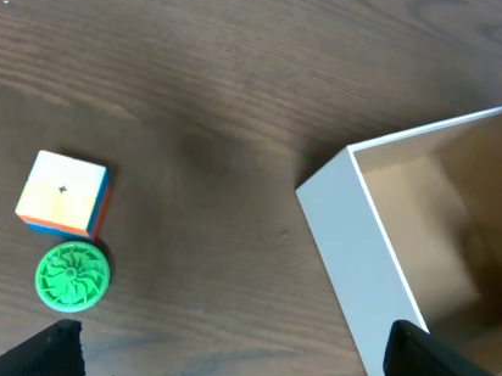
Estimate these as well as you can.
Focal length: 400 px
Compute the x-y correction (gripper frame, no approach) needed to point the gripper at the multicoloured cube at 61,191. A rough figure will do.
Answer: 12 centimetres left and 5 centimetres down
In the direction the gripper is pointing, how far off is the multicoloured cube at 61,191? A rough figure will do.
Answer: 18 centimetres
